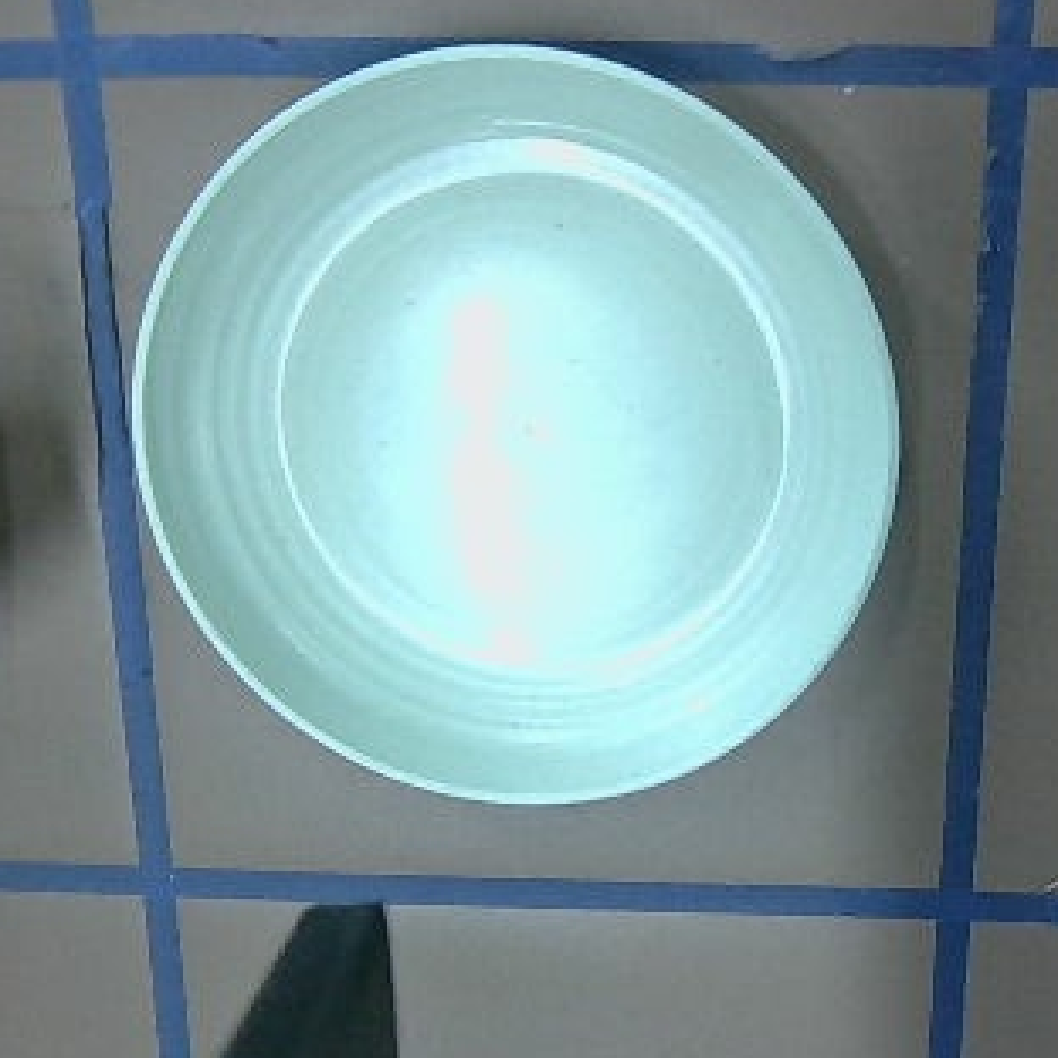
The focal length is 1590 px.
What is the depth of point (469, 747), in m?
0.437
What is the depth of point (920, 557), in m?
0.436
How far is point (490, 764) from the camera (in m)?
0.436
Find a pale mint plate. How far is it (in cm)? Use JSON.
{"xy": [517, 405], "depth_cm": 42.2}
